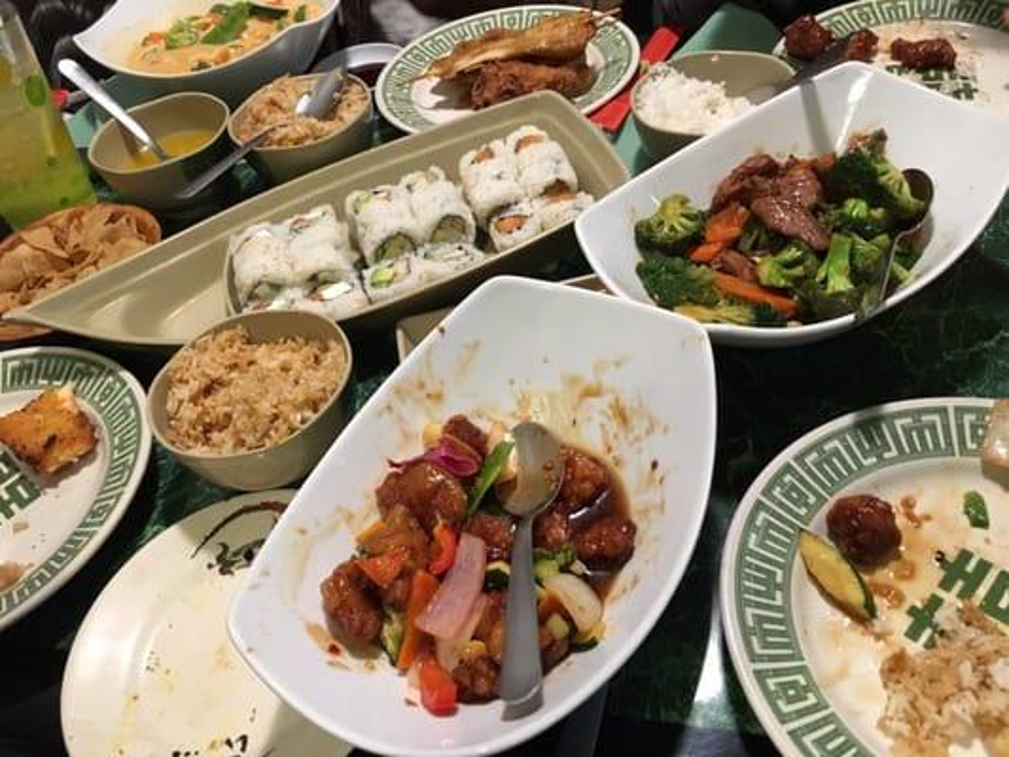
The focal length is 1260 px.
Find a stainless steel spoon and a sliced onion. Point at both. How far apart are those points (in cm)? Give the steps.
Stainless steel spoon: pixel (521, 578), depth ≈ 64.3 cm
Sliced onion: pixel (457, 591), depth ≈ 65.3 cm
Gap across the image ≈ 3.4 cm
Depth gap = 65.3 - 64.3 = 1.0 cm
Distance = √(gap across the image² + depth gap²) = √(3.4² + 1.0²) = 3.5 cm
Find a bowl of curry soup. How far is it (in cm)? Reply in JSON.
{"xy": [175, 137], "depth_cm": 109.2}
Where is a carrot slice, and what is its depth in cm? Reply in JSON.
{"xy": [413, 610], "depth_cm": 65.2}
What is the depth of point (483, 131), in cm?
99.2
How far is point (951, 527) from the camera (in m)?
0.691
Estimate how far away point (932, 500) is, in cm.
69.9
